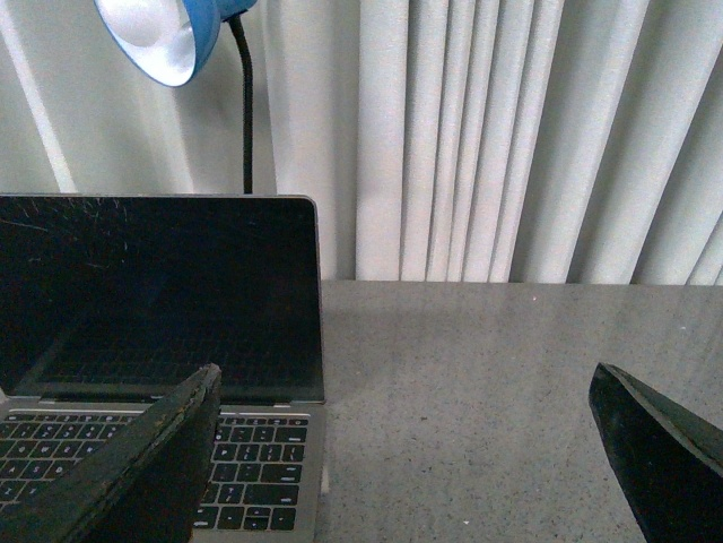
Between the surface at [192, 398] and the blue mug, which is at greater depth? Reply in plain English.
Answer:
I can't spot any blue mug.
